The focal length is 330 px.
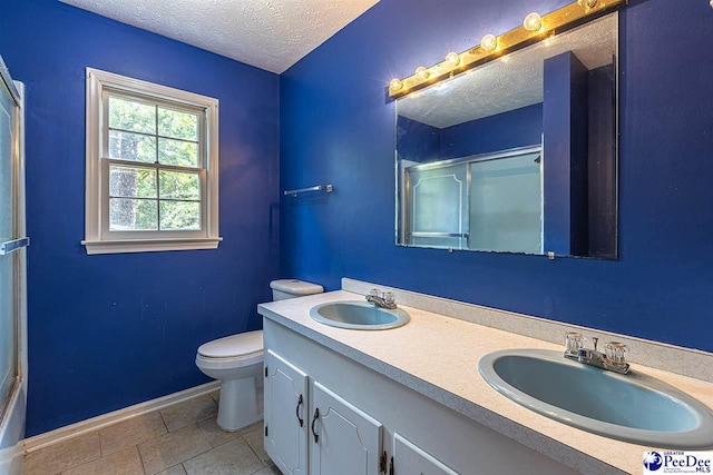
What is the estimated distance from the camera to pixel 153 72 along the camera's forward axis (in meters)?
2.11

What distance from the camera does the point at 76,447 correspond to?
1779 mm

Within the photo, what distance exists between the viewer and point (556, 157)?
113cm

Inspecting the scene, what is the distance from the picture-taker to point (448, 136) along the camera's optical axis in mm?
1503

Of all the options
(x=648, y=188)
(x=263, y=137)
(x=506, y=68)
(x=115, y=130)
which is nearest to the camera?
(x=648, y=188)

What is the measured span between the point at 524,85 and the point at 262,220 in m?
2.01

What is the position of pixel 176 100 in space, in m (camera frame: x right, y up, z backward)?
(-1.22, 0.93, -2.20)

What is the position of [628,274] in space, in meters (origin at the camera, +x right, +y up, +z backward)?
(0.83, -0.11, -0.99)

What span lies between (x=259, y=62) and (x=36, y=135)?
4.75ft

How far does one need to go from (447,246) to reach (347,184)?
2.66 feet

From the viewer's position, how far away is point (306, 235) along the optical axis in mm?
2393

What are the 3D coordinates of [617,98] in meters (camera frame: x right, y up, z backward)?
(0.80, 0.43, -1.00)

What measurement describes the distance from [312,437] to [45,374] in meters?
1.63

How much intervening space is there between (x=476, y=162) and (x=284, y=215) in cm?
168

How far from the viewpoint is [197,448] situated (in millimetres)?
1768

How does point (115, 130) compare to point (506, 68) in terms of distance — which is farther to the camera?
point (115, 130)

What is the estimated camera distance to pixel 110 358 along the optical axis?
2.00m

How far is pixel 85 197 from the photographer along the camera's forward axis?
189 cm

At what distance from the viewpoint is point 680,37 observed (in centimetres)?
90

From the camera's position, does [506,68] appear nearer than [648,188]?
No

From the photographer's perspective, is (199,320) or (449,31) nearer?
(449,31)

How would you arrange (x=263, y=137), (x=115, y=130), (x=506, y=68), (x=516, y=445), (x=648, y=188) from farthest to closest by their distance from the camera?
1. (x=263, y=137)
2. (x=115, y=130)
3. (x=506, y=68)
4. (x=648, y=188)
5. (x=516, y=445)

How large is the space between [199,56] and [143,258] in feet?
4.76
